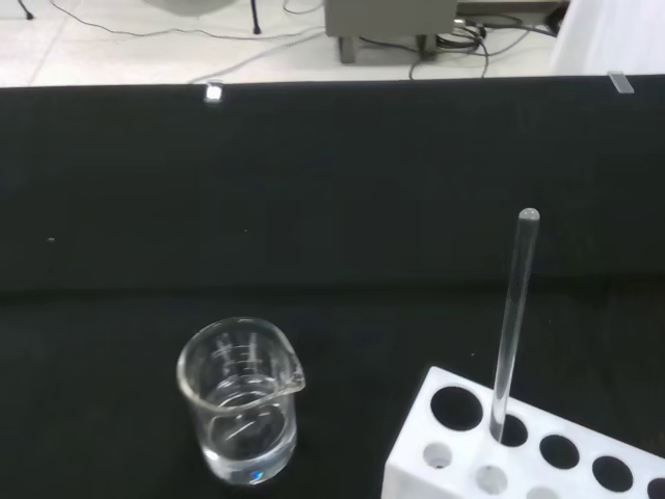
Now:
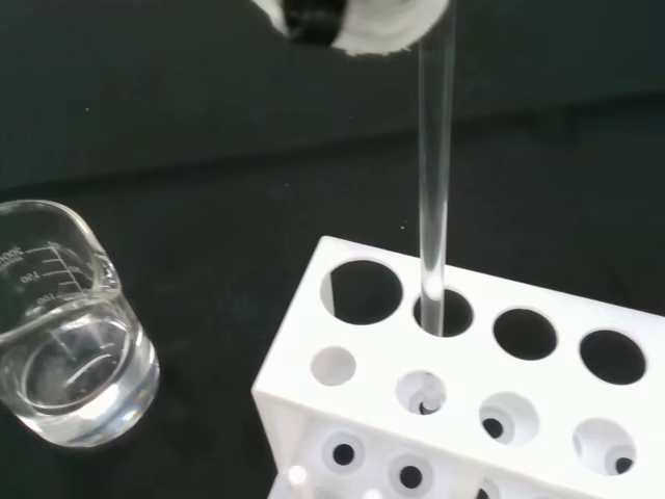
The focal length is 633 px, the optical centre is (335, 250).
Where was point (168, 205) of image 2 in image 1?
[303, 312]
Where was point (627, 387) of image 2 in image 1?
[619, 494]
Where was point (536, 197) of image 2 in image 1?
[573, 344]
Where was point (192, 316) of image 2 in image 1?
[319, 400]
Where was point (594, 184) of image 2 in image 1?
[618, 340]
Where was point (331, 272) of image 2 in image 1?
[436, 392]
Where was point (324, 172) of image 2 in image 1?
[416, 302]
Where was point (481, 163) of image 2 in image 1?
[534, 312]
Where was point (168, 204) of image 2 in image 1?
[303, 312]
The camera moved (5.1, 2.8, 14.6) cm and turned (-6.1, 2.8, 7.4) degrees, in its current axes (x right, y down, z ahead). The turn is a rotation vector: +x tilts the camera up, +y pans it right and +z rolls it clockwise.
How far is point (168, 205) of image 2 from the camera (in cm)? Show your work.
Same point in image 1: (303, 312)
Lens distortion: small
Without the rotation = (303, 312) rotated by (6.1, -2.8, -7.4) degrees = (276, 250)
Shift in x = 276 - 168 = 108 px
Pixels from centre = 276 - 335 = -59 px
Depth = (focal length · move right - pixels from centre · move ahead) / shift = (633 · 5.1 - (-59) · 14.6) / 108 = (3228.3 - (-861.4)) / 108 = 4089.7 / 108 = 37.9 cm
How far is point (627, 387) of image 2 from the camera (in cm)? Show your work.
Same point in image 1: (619, 494)
Lens distortion: small
Without the rotation = (619, 494) rotated by (6.1, -2.8, -7.4) degrees = (598, 381)
Shift in x = 598 - 627 = -29 px
Pixels from centre = 598 - 335 = 263 px
Depth = (focal length · move right - pixels from centre · move ahead) / shift = (633 · 5.1 - 263 · 14.6) / (-29) = (3228.3 - 3839.8) / (-29) = -611.5 / (-29) = 21.1 cm
